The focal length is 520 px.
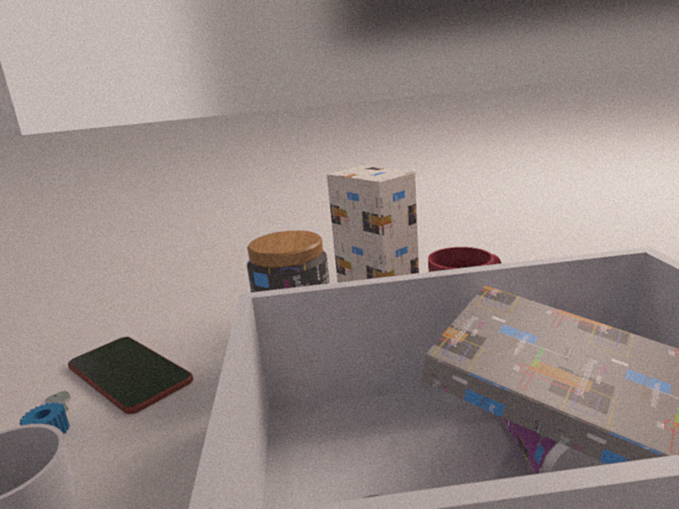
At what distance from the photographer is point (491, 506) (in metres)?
0.22

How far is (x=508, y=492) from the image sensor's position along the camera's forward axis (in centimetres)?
22.6

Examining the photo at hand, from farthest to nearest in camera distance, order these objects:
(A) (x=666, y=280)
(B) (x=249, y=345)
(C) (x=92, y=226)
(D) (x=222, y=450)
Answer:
1. (C) (x=92, y=226)
2. (A) (x=666, y=280)
3. (B) (x=249, y=345)
4. (D) (x=222, y=450)

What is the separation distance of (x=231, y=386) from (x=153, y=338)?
37.3 centimetres

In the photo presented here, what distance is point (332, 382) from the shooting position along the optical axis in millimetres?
486

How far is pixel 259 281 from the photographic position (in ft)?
1.67

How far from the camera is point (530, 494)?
0.22m

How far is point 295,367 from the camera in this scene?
47.8 centimetres

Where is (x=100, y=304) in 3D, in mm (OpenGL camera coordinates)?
(-360, -75, -777)

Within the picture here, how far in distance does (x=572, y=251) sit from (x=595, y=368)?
1.650 feet

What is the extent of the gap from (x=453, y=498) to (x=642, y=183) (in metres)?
1.15

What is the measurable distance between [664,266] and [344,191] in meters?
0.34

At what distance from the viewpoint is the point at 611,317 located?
489 millimetres

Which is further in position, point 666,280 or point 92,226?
point 92,226

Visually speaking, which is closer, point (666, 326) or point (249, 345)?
point (249, 345)

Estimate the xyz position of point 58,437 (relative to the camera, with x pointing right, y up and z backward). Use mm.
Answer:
(-179, -116, -327)

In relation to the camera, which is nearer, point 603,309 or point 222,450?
point 222,450

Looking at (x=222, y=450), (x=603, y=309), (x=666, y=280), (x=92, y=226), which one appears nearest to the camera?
(x=222, y=450)

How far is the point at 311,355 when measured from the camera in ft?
1.56

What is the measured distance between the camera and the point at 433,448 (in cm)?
42.2

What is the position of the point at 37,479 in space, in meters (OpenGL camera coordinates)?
(-0.172, -0.128, -0.294)

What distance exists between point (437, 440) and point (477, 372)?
0.12 meters

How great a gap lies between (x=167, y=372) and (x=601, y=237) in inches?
27.68
